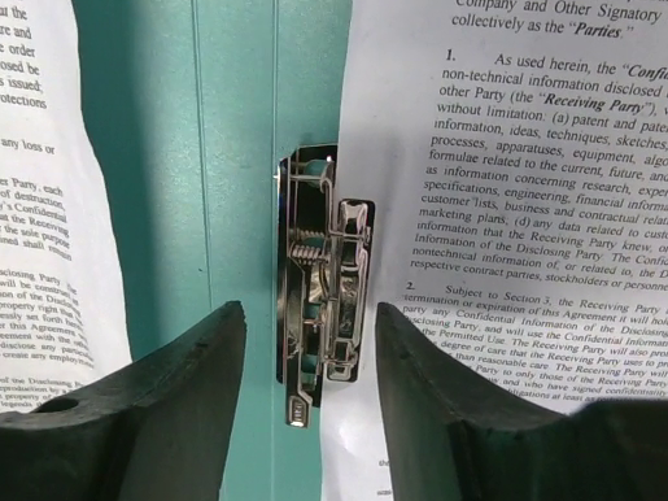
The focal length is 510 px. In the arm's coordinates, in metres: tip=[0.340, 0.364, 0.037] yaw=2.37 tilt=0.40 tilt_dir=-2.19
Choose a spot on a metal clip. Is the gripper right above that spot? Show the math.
Metal clip: at (323, 232)
Spot straight below the gripper: (310, 304)
Error right in the image ≈ 0.005 m
Error up in the image ≈ 0.024 m
Image right, in the arm's axes = (cos(yaw), sin(yaw)) = (cos(2.37), sin(2.37)) = (-0.717, 0.697)
Image up, in the arm's axes = (-sin(yaw), cos(yaw)) = (-0.697, -0.717)
Move = error right * image right + error up * image up = 0.005 * (-0.717, 0.697) + 0.024 * (-0.697, -0.717) = (-0.020, -0.014) m
Goal = tip + move = (0.340, 0.364) + (-0.020, -0.014) = (0.320, 0.350) m
Distance to move = sqrt((-0.020)^2 + (-0.014)^2) = 0.024 m
Lined up (within 0.02 m)? 0.024 >= 0.02, so no
